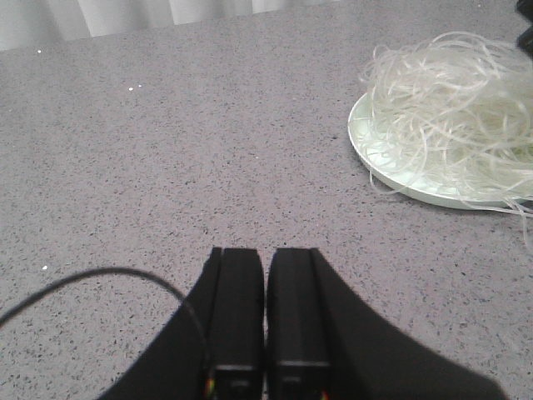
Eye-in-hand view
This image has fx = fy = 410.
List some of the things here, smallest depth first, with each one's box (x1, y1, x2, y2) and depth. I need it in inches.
translucent noodle pile: [362, 32, 533, 243], 12.3 in
white plate: [348, 94, 507, 209], 12.9 in

